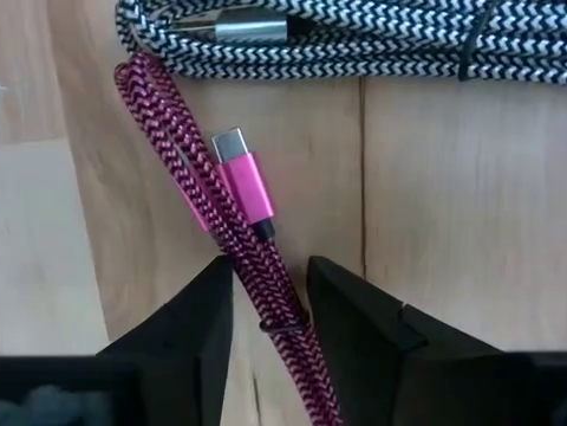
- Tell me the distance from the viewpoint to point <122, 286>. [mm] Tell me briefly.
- In this image, the depth of point <122, 286> is roughly 114 millimetres.
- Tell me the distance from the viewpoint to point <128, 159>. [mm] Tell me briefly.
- In this image, the depth of point <128, 159> is roughly 104 millimetres.
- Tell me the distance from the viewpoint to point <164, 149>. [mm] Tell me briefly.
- In this image, the depth of point <164, 149> is roughly 94 millimetres.
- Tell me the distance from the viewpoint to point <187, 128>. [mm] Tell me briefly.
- In this image, the depth of point <187, 128> is roughly 95 millimetres.
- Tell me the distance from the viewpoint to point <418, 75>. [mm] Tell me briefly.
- In this image, the depth of point <418, 75> is roughly 91 millimetres.
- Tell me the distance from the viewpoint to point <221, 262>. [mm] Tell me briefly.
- In this image, the depth of point <221, 262> is roughly 99 millimetres.
